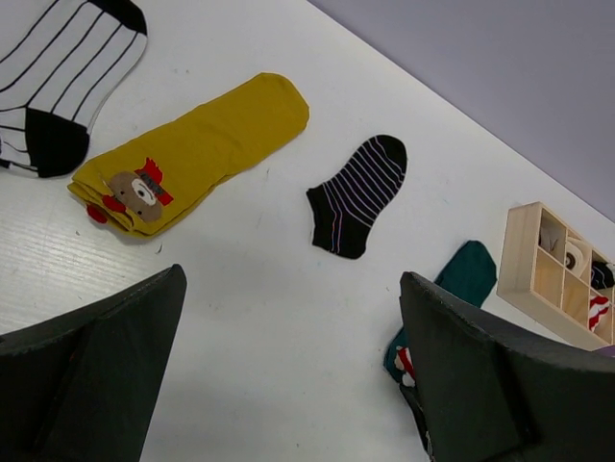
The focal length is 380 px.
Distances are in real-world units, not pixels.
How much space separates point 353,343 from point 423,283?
332mm

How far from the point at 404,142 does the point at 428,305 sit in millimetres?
469

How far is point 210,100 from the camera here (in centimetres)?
40.9

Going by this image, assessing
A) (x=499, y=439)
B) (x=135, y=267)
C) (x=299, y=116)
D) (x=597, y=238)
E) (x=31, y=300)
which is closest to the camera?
(x=499, y=439)

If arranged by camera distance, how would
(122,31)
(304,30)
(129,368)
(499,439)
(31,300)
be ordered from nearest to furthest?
(499,439), (129,368), (31,300), (122,31), (304,30)

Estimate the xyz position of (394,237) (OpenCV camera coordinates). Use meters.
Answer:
(0.118, 0.005, 0.502)

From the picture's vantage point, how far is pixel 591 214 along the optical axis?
0.783 m

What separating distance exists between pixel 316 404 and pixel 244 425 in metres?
0.082

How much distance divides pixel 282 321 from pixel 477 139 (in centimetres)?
46.9

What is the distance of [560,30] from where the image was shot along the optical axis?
0.465 meters

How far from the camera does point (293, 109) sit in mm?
452

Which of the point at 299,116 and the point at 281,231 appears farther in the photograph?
the point at 299,116

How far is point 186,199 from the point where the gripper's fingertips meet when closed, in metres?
0.247

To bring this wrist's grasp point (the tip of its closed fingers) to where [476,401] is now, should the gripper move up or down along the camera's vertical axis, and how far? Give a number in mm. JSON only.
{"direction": "down", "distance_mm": 20}

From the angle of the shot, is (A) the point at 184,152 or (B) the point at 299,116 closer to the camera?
(A) the point at 184,152

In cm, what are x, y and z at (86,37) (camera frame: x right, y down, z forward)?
(-20.9, -18.6, 35.2)

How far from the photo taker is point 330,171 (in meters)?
0.472

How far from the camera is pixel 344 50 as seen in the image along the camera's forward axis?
0.524 metres

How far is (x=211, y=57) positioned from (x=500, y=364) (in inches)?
17.29

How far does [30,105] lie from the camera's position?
319 mm

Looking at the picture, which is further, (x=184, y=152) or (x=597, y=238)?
(x=597, y=238)

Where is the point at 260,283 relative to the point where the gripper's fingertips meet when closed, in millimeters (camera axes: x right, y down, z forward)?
(-42, 35, 250)

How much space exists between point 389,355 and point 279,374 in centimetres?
14.6

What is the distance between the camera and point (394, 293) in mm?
484

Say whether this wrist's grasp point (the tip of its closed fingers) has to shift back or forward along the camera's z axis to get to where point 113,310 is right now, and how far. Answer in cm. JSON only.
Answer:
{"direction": "back", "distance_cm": 5.1}

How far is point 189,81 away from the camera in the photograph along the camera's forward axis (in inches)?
15.91

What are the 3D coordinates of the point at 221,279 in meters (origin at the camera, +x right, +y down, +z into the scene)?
(-0.085, 0.046, 0.379)
